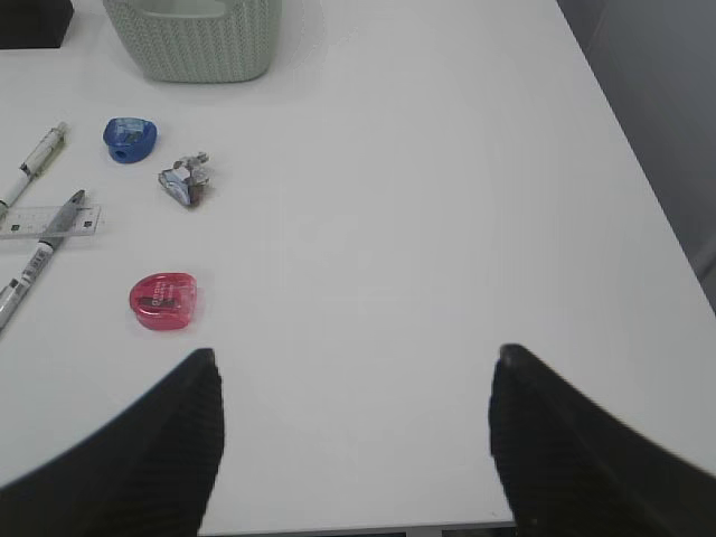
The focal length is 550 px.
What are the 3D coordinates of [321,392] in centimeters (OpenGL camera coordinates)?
(-2.4, -9.2, -34.9)

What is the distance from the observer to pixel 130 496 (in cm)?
7.4

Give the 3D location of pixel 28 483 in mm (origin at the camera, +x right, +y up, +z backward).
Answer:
(-42, -30, -70)

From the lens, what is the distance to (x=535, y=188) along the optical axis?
0.461 metres

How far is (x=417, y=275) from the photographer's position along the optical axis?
404mm

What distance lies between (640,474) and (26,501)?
0.076 metres

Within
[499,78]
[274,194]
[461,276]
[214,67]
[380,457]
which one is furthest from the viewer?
[499,78]

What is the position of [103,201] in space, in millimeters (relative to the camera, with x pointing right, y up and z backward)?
(-201, 36, -433)

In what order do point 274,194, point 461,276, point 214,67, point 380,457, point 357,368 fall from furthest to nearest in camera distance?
point 214,67, point 274,194, point 461,276, point 357,368, point 380,457

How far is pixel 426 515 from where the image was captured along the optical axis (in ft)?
1.018

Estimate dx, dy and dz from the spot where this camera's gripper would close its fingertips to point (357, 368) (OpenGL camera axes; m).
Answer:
(-0.001, -0.054, -0.238)

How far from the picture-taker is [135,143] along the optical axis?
449mm

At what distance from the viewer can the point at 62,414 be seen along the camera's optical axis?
33.3cm

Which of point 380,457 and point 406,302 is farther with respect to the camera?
point 406,302

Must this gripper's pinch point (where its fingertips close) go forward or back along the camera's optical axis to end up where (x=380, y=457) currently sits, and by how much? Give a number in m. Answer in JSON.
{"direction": "forward", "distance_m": 0.206}

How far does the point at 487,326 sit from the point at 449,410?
0.068 metres

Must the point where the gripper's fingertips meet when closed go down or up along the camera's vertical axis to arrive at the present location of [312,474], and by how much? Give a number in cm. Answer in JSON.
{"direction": "down", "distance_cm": 10.6}

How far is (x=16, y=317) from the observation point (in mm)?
370

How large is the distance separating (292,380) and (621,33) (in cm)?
68.0

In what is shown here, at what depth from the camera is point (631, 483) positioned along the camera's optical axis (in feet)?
0.227

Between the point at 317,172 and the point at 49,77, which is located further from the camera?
the point at 49,77

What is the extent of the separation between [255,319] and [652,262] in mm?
299

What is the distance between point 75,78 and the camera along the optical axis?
0.519m

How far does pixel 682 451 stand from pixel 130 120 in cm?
47.1

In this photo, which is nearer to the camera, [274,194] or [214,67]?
[274,194]

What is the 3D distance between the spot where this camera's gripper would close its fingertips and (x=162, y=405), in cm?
4.4

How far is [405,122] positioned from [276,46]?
0.554 feet
